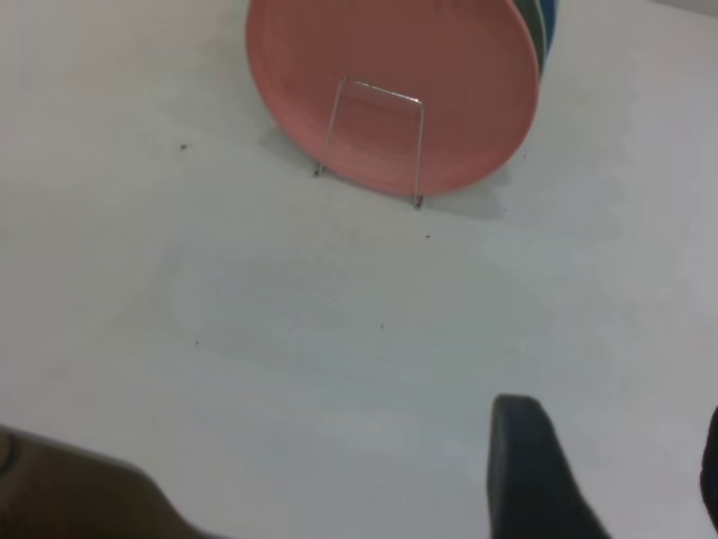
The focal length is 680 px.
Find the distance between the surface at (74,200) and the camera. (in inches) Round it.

It's roughly 20in from the lens.

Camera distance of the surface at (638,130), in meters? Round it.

Looks like 0.59m.

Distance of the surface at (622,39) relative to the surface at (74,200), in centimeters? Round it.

Estimated: 51cm.

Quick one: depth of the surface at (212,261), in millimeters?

It's about 490mm away.

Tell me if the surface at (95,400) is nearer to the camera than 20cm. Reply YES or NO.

NO

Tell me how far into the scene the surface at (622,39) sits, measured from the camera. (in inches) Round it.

Looks like 26in.

